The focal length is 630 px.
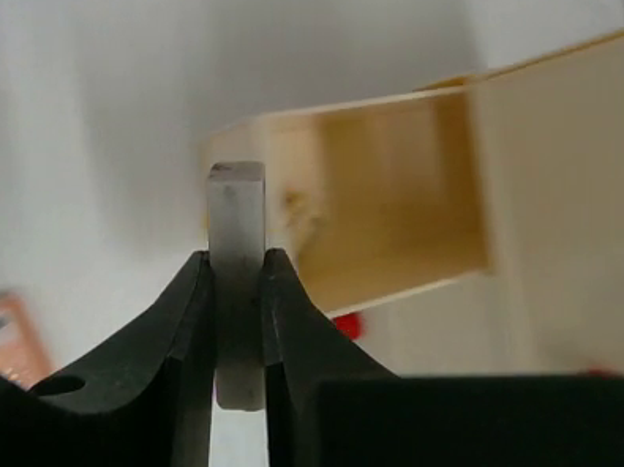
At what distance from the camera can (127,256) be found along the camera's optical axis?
33.4 cm

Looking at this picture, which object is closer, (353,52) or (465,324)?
(465,324)

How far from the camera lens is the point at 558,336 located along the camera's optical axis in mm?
226

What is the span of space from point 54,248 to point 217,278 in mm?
216

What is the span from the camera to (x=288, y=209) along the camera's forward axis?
285 mm

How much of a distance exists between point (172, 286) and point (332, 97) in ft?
0.96

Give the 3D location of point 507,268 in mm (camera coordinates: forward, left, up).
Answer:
(239, -72, -13)

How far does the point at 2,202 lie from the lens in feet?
1.00

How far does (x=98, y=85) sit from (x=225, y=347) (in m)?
0.24

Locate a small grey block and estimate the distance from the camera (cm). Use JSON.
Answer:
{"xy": [237, 226], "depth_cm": 13.2}

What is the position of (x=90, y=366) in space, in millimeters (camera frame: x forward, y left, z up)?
(81, 29, -17)

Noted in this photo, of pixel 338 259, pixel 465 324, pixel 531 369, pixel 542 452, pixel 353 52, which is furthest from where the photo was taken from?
pixel 353 52

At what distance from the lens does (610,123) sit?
0.626 feet

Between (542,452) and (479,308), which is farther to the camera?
(479,308)

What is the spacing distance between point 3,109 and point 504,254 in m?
0.25

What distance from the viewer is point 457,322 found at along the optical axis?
273 millimetres

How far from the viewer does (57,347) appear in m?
0.32

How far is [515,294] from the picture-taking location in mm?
239
